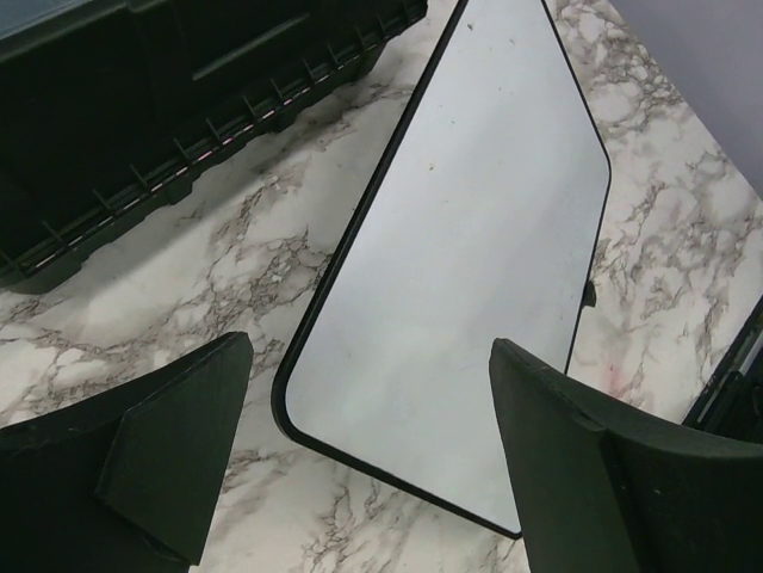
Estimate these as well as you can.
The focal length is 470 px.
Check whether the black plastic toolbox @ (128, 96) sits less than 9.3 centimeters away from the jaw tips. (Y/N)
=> N
